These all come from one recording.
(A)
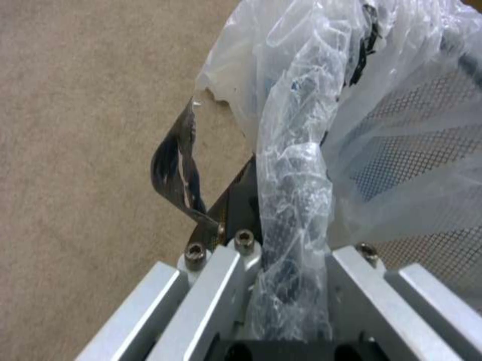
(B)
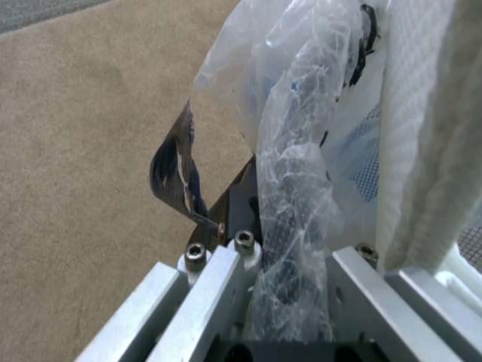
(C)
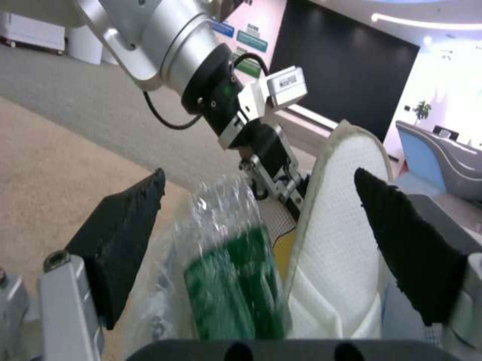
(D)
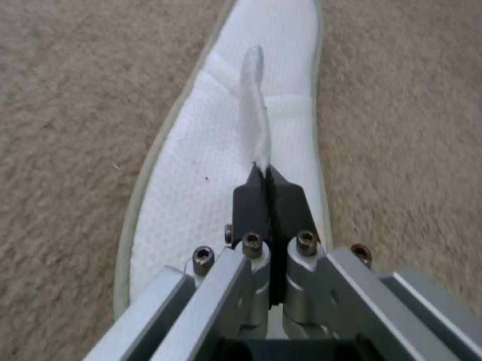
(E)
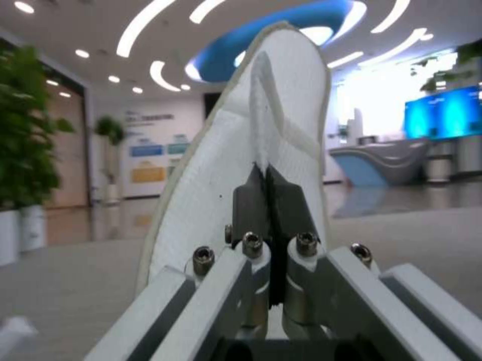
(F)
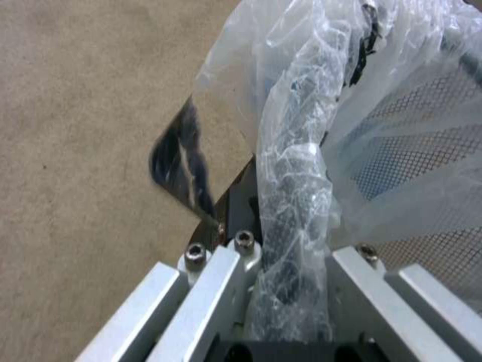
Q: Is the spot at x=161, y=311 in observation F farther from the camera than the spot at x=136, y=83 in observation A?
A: No
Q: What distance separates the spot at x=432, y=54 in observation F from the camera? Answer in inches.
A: Approximately 5.2 inches
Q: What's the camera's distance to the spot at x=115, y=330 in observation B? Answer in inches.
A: Approximately 2.6 inches
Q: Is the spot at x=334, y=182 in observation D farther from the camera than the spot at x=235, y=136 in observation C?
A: No
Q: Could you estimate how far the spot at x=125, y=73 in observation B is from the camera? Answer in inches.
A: Approximately 23.1 inches
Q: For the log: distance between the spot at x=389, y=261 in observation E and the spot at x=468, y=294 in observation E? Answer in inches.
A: Approximately 19.4 inches
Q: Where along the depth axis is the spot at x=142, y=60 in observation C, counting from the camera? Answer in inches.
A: Approximately 9.0 inches
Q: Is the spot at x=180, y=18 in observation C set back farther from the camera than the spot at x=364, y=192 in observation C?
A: Yes
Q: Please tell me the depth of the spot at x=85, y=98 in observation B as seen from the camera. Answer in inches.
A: Approximately 20.7 inches
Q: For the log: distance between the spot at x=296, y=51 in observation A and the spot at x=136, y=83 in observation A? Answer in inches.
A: Approximately 20.9 inches
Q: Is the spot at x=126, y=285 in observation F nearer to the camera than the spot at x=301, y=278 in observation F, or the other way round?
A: The spot at x=301, y=278 in observation F
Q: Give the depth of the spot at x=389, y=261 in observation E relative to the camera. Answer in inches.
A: Approximately 67.5 inches
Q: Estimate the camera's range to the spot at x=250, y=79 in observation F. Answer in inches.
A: Approximately 4.9 inches
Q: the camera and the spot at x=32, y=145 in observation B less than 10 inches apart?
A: No
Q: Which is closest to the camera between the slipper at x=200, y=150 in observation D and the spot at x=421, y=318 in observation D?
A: The spot at x=421, y=318 in observation D
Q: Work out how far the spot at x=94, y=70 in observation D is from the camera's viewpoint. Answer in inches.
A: Approximately 6.7 inches
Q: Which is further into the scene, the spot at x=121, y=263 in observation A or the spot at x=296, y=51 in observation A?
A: The spot at x=121, y=263 in observation A
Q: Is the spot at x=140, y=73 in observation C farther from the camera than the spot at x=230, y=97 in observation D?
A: Yes
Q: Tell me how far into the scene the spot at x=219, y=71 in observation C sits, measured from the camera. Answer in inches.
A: Approximately 9.0 inches
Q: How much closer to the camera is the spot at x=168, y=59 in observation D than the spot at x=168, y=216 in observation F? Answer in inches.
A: 11.3 inches
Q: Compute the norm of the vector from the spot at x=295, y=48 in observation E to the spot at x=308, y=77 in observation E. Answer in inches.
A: Approximately 1.1 inches
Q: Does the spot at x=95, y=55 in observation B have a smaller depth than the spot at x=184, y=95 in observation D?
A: No
